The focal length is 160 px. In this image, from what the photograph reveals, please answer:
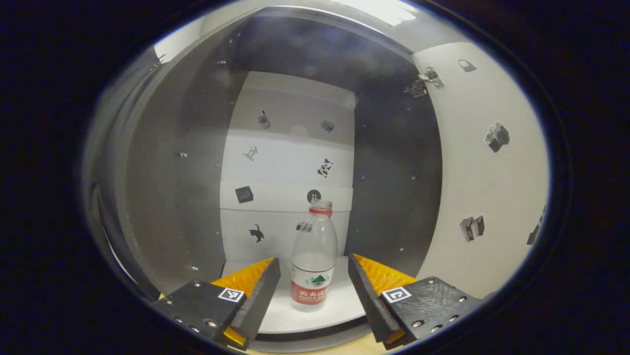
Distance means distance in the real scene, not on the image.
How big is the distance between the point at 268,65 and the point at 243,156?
292 millimetres

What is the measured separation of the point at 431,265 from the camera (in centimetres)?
15.9

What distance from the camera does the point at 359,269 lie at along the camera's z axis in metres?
0.110

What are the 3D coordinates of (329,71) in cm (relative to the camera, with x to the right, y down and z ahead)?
(4.3, -32.6, 32.1)

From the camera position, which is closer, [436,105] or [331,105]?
[436,105]

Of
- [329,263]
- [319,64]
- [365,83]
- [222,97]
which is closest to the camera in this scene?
[329,263]

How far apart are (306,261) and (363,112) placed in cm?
42.4

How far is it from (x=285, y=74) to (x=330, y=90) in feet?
0.488

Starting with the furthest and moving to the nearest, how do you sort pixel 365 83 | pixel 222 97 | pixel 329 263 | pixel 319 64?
1. pixel 365 83
2. pixel 319 64
3. pixel 222 97
4. pixel 329 263

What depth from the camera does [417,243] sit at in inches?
8.12

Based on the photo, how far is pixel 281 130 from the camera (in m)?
0.367

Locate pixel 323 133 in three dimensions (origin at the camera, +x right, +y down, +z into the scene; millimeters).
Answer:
(26, -141, 403)

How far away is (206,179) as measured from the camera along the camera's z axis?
216mm

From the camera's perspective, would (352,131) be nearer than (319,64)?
No

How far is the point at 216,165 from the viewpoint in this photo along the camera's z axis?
0.269m

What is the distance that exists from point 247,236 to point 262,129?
0.295 m

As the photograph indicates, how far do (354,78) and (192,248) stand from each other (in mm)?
532

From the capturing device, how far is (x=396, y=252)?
0.810 feet

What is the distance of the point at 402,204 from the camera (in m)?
0.258

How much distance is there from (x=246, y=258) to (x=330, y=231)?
290 millimetres

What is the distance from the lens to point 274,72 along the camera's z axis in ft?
1.145

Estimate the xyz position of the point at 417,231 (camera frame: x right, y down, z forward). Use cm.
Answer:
(17.8, 10.1, 21.4)

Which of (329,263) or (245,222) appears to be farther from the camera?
(245,222)
